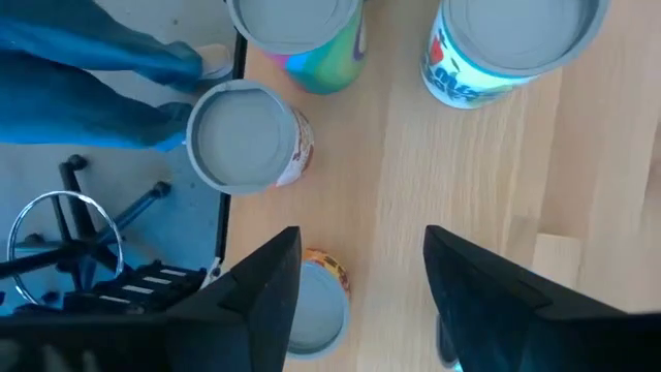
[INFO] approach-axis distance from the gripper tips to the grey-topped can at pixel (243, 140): 3.6 inches
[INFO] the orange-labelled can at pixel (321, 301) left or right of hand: left
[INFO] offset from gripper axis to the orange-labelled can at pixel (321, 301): left by 0.7 inches; down by 3.5 inches
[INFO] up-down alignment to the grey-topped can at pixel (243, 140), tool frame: up by 0.5 inches
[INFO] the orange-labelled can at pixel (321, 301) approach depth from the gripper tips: 3.1 inches
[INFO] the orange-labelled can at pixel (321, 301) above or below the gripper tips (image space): below
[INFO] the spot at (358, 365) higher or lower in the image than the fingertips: lower
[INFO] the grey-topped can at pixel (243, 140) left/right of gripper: left
